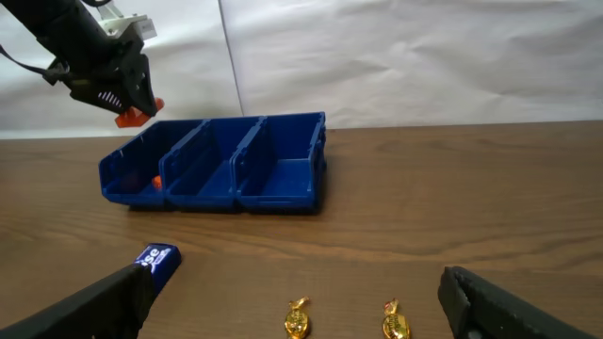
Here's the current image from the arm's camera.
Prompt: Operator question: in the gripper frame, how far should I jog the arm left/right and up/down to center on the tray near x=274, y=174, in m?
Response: 0.046 m left; 0.159 m down

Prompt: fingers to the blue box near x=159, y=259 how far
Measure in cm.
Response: 27.5 cm

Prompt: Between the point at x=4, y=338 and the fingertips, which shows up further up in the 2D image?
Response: the fingertips

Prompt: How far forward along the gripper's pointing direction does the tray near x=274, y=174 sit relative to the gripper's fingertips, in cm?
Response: 35.0 cm

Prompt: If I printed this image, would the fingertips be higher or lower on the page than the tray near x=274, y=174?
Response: lower

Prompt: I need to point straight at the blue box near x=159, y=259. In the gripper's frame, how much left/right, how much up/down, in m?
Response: 0.151 m left; 0.160 m down

